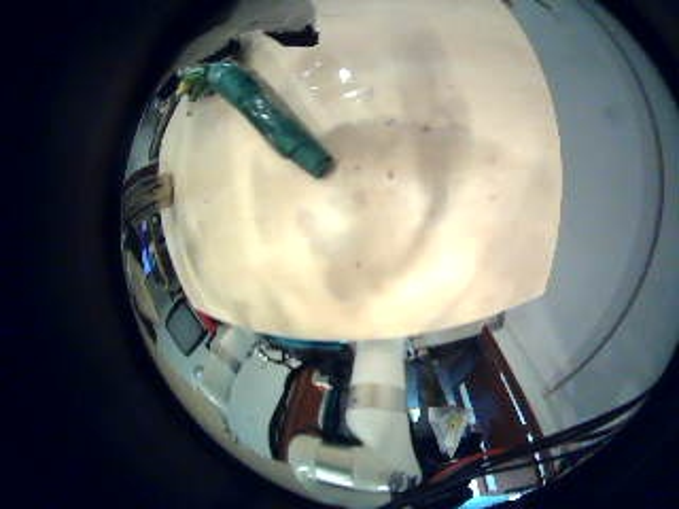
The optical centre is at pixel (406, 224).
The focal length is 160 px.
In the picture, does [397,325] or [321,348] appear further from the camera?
[321,348]

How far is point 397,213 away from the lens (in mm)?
178

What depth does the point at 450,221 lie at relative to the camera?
0.186 metres

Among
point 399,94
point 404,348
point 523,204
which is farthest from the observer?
point 404,348

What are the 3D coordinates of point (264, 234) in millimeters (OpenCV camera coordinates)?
(-198, 14, 170)

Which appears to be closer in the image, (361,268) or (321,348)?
(361,268)

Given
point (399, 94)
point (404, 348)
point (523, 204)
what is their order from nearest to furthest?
point (399, 94)
point (523, 204)
point (404, 348)

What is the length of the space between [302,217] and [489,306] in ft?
1.008

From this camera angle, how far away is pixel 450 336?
4.230ft

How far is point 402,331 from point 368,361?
90 millimetres

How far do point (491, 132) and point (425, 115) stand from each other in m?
0.081

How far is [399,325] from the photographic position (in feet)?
0.740

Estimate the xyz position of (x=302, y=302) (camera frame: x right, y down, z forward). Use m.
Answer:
(-0.165, 0.122, 0.203)

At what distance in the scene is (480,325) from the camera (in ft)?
4.202

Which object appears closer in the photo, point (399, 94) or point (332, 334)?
point (399, 94)

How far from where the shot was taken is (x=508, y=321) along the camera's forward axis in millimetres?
1206

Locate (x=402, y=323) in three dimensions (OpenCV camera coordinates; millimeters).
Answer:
(-10, 156, 225)

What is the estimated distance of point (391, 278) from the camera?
200 mm

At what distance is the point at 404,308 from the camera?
8.50 inches

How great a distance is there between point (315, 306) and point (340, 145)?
23.0 centimetres

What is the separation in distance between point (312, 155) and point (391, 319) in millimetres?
239

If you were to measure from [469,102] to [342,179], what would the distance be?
0.560 ft

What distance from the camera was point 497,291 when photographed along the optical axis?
224mm
